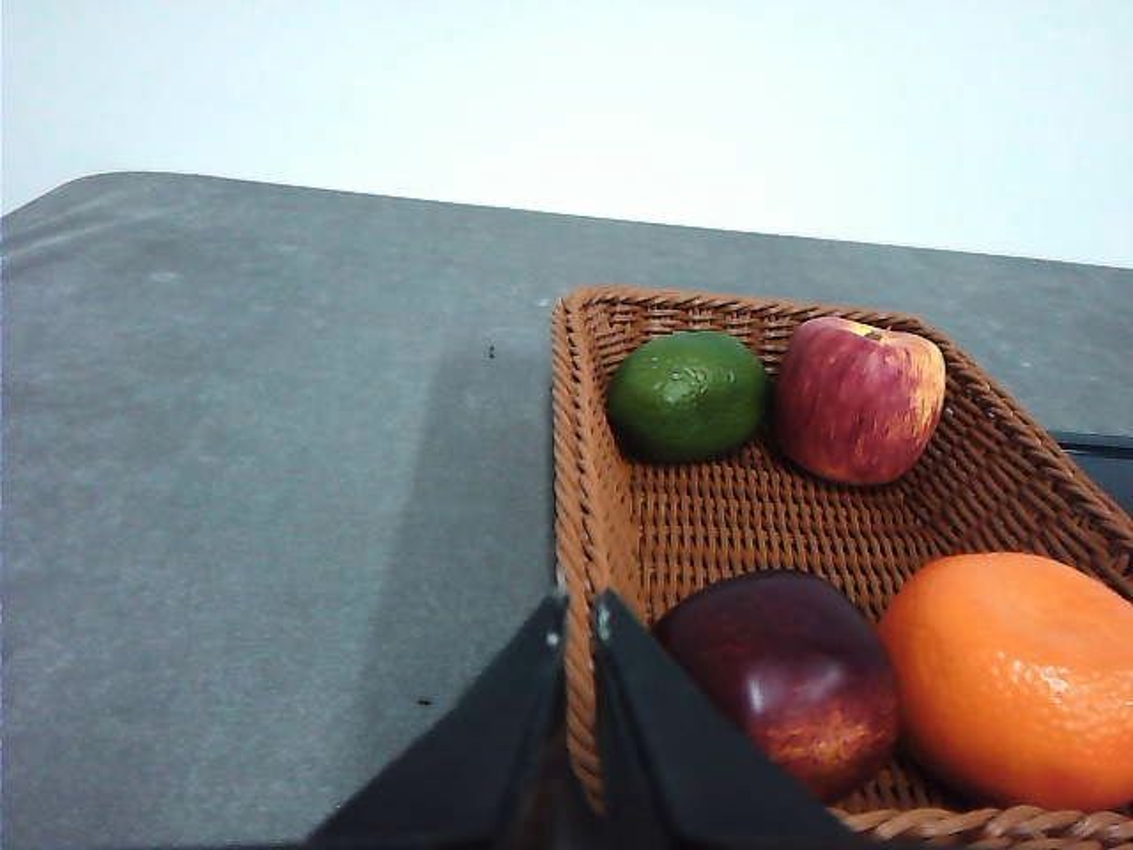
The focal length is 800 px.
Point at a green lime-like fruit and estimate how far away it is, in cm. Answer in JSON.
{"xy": [689, 395], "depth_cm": 33.6}
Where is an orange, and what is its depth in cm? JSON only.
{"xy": [1018, 673], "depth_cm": 20.3}
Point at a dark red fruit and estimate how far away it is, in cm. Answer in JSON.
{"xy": [788, 673], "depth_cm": 19.4}
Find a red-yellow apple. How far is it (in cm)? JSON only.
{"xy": [859, 399], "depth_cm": 33.0}
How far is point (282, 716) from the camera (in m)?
0.246
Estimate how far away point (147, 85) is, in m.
0.653
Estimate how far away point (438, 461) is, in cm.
37.0
